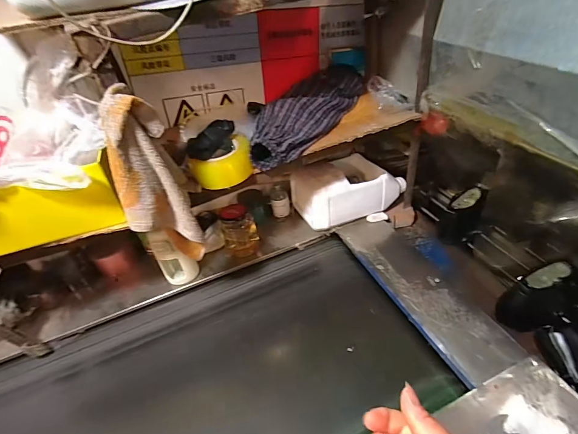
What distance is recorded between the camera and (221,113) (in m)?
0.856

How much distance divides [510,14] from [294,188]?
614mm

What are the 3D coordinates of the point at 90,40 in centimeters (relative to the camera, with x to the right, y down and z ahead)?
(-25.2, -22.5, 45.9)

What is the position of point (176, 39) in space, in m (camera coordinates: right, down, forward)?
(-0.232, -0.372, 0.739)

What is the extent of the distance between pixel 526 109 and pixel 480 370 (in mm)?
450

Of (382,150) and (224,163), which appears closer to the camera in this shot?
(224,163)

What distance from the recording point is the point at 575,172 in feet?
1.672

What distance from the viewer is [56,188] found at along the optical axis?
20.31 inches

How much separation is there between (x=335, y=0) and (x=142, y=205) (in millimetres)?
651

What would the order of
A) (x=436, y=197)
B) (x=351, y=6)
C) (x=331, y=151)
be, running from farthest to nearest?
1. (x=436, y=197)
2. (x=351, y=6)
3. (x=331, y=151)

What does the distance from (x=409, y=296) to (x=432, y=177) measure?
0.598m

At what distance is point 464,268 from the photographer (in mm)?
820

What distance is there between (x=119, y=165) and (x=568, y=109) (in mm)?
657

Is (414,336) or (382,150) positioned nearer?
(414,336)

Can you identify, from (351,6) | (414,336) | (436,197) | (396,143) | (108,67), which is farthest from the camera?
(436,197)

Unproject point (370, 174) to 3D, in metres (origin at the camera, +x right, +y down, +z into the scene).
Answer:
(0.247, -0.127, 1.017)

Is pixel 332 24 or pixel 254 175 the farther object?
pixel 332 24

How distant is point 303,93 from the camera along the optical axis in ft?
2.709

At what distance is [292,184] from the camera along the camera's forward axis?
0.972 meters

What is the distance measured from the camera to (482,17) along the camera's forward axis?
56.9 cm

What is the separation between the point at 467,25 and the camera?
0.601 metres

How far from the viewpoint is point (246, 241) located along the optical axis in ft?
2.901

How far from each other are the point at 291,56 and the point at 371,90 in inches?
8.53
